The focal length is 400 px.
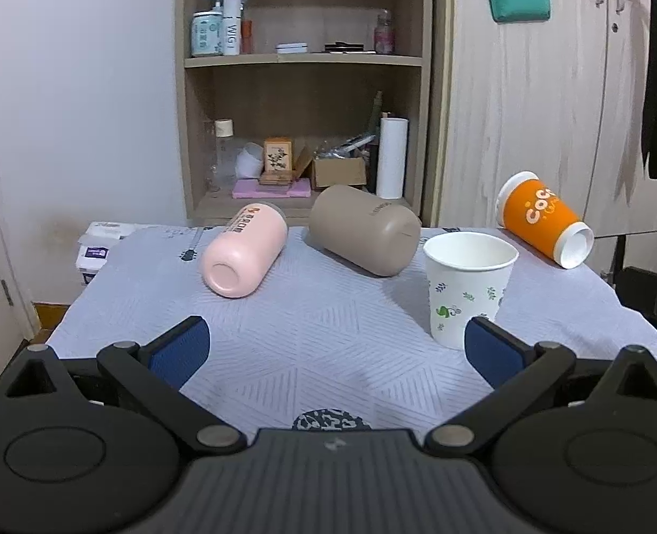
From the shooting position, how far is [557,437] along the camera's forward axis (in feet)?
0.183

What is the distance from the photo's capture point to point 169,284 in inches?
15.16

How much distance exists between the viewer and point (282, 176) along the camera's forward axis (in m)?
0.879

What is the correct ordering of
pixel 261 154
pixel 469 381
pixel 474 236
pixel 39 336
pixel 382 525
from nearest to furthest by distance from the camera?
pixel 382 525
pixel 469 381
pixel 474 236
pixel 261 154
pixel 39 336

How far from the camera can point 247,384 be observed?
275 millimetres

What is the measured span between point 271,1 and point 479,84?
0.554 m

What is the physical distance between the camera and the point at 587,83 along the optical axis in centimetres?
63.4

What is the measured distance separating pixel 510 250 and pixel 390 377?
135 mm

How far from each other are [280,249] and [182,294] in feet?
0.385

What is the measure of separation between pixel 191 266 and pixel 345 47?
0.631 metres

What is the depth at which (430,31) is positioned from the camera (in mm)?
641

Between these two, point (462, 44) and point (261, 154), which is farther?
point (261, 154)

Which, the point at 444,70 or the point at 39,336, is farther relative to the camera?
the point at 39,336

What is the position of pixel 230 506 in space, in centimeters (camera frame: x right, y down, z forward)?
(-1.3, 3.4, 4.7)

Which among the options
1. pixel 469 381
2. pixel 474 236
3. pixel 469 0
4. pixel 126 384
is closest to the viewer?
pixel 126 384

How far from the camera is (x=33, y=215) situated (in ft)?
3.589

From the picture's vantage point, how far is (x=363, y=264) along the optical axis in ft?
1.317

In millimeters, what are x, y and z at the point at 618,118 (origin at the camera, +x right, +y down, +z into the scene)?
(652, -312, 672)

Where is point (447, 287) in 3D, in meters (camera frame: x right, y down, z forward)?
(0.087, 0.016, 0.285)

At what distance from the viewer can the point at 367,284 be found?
39.9cm

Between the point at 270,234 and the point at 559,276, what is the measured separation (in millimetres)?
332

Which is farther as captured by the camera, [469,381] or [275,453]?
[469,381]

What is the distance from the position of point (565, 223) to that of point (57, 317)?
162.9 centimetres
